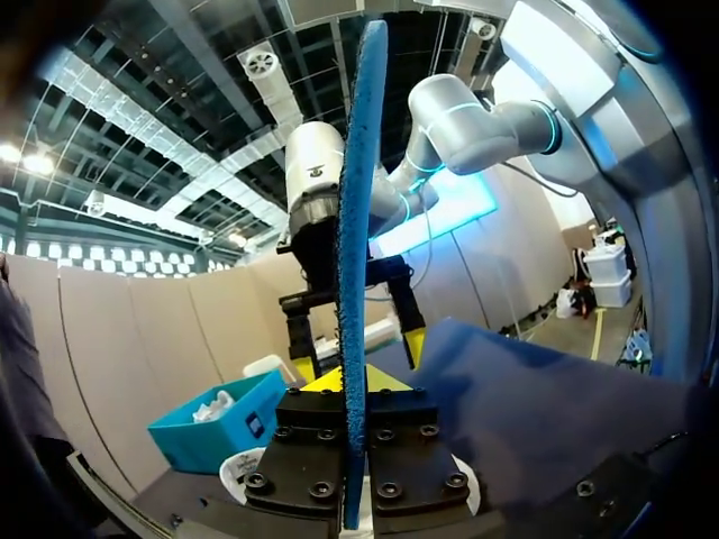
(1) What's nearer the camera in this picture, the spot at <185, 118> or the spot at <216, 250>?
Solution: The spot at <185, 118>.
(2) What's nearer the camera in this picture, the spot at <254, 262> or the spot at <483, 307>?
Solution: The spot at <483, 307>.
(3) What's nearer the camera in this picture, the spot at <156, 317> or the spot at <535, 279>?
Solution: The spot at <156, 317>.
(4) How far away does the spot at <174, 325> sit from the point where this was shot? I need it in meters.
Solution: 1.73 m.
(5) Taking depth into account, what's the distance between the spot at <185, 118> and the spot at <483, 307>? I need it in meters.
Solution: 5.48 m.
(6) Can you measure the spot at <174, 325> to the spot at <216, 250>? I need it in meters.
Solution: 5.72 m.
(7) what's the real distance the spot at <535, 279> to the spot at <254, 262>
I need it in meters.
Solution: 3.19 m.
